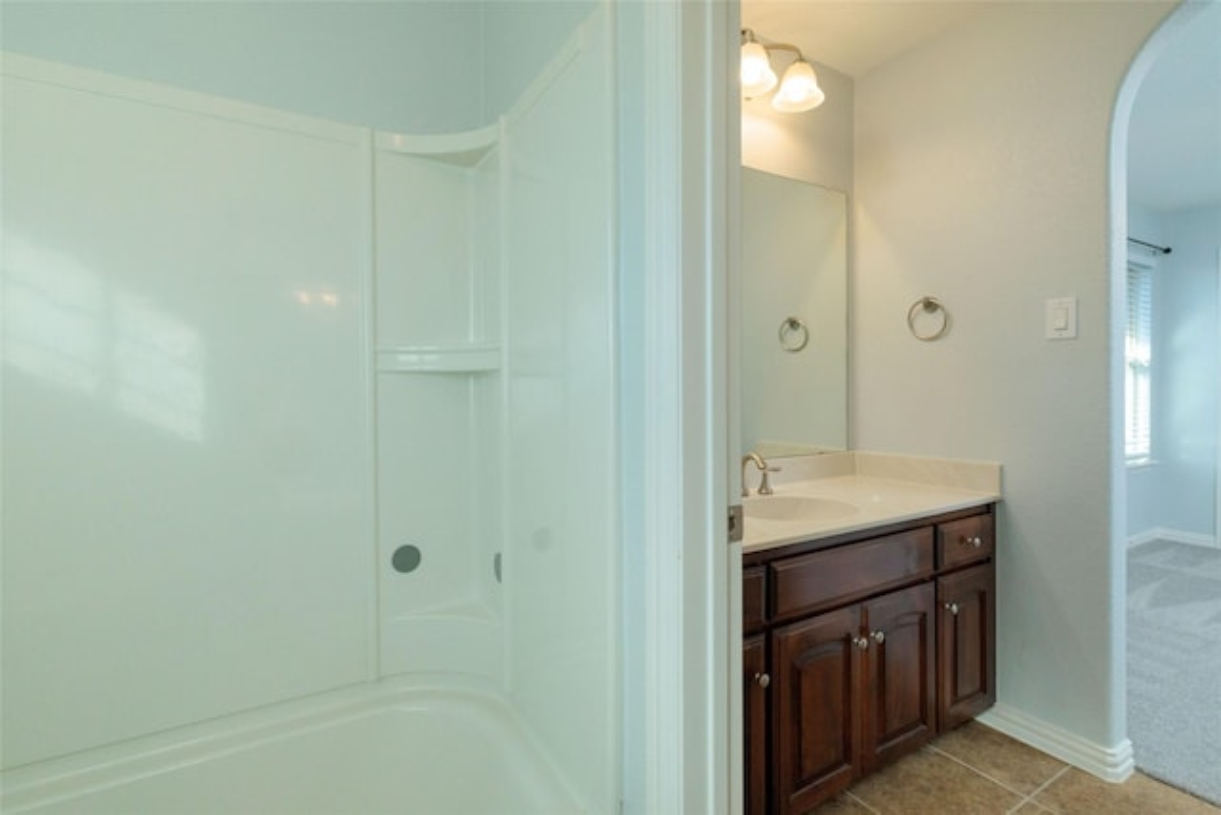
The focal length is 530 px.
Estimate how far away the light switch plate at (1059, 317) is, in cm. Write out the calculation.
Opposite edges: (1060, 297), (1060, 339)
Real span ≈ 13.1 cm
Span in the image = 339 - 297 = 42 px
Distance = focal length * real span / span in the image = 530 * 13.1 / 42 = 165.3 cm
